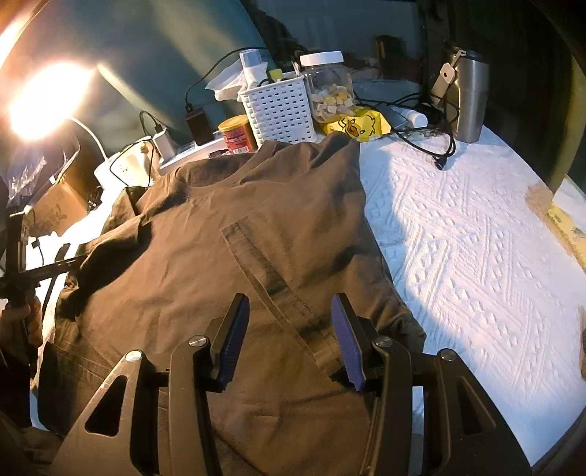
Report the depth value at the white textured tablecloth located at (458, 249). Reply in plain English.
The range from the camera to the white textured tablecloth located at (458, 249) is 0.17 metres.
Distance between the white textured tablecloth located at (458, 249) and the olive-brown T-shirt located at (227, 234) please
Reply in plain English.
The actual distance between the white textured tablecloth located at (458, 249) and the olive-brown T-shirt located at (227, 234) is close to 0.23 metres.
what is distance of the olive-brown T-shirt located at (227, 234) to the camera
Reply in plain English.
The depth at the olive-brown T-shirt located at (227, 234) is 0.24 metres.
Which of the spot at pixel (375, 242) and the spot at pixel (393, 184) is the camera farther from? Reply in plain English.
Ranking the spot at pixel (375, 242) and the spot at pixel (393, 184) by depth, the farther comes out as the spot at pixel (393, 184).
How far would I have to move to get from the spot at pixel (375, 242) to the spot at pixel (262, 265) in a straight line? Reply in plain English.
From the spot at pixel (375, 242) to the spot at pixel (262, 265) it is 0.10 metres.
